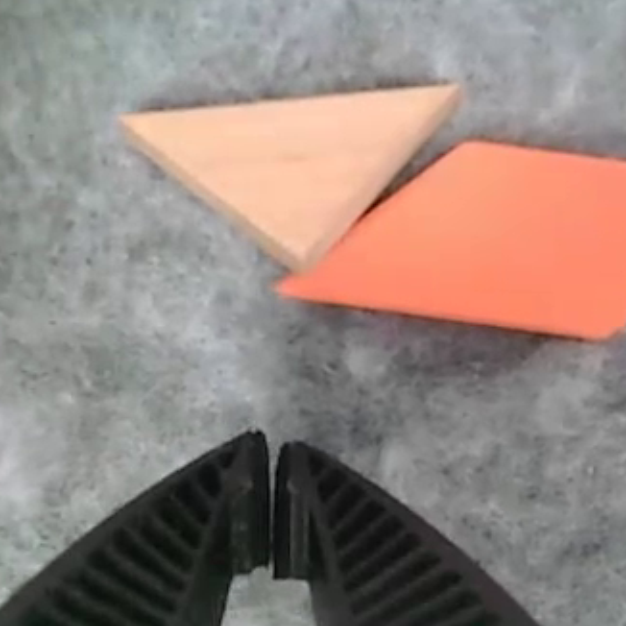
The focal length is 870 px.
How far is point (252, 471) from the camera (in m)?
0.117
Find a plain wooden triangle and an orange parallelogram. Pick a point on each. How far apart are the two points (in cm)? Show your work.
Plain wooden triangle: at (288, 162), depth ≈ 12.0 cm
Orange parallelogram: at (538, 237), depth ≈ 12.5 cm
Gap across the image ≈ 3.7 cm
Depth gap = 12.5 - 12.0 = 0.5 cm
Total distance = √(gap across the image² + depth gap²) = √(3.7² + 0.5²) = 3.7 cm
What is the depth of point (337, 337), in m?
0.134
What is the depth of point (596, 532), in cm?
13.8
